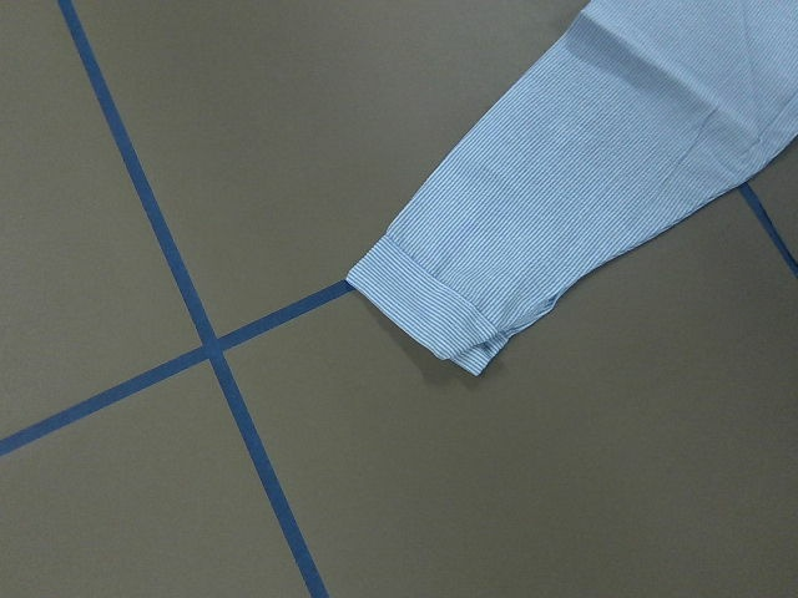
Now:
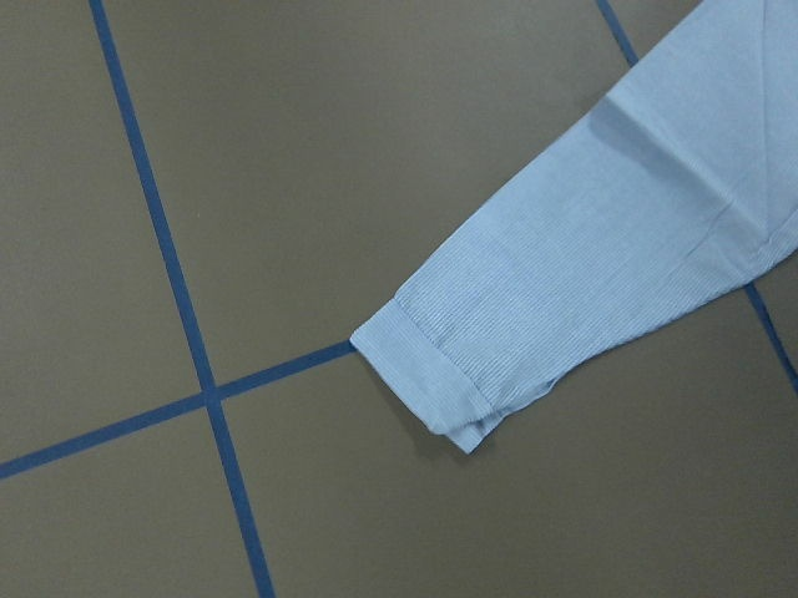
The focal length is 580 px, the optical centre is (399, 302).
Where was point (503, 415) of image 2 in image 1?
[508, 335]
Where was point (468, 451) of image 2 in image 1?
[476, 373]
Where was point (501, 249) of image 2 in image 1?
[490, 175]
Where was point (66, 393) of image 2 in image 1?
[67, 359]
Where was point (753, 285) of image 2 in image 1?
[748, 185]
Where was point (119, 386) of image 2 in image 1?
[119, 348]
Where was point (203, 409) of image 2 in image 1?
[206, 361]
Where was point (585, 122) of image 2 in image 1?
[563, 42]
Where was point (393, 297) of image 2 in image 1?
[385, 233]
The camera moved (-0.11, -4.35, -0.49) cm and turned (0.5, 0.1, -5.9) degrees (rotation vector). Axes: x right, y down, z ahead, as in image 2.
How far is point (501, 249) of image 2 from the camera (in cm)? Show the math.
Match in image 1: (490, 175)
Lens distortion: small
With the camera's turn undone = (490, 175) rotated by (-0.5, -0.1, 5.9) degrees = (501, 190)
Disparity in y = 190 - 249 = -59 px
Pixels from centre = 190 - 302 = -112 px
Depth = (focal length * move down - pixels from centre * move ahead) / disparity = (580 * (-4.35) - (-112) * (-0.49)) / (-59) = (-2523 - 54.88) / (-59) = -2577.88 / (-59) = 43.7 cm
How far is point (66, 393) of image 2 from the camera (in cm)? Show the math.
Match in image 1: (67, 359)
Lens distortion: small
With the camera's turn undone = (67, 359) rotated by (-0.5, -0.1, 5.9) degrees = (61, 330)
Disparity in y = 330 - 393 = -63 px
Pixels from centre = 330 - 302 = 28 px
Depth = (focal length * move down - pixels from centre * move ahead) / disparity = (580 * (-4.35) - 28 * (-0.49)) / (-63) = (-2523 - (-13.72)) / (-63) = -2509.28 / (-63) = 39.8 cm
